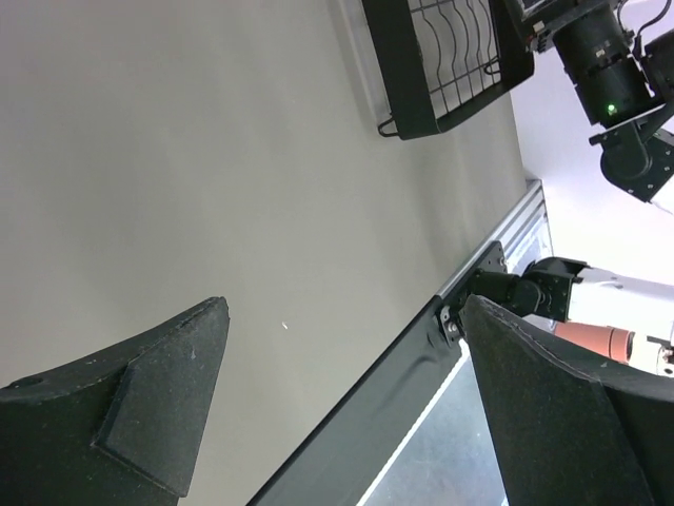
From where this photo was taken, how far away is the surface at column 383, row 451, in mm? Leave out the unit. 491
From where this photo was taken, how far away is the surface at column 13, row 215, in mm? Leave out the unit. 236
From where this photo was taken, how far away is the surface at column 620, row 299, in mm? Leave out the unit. 470
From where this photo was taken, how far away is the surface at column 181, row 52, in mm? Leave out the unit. 298
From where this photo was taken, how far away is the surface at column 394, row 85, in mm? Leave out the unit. 425
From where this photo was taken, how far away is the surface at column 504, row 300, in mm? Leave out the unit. 559
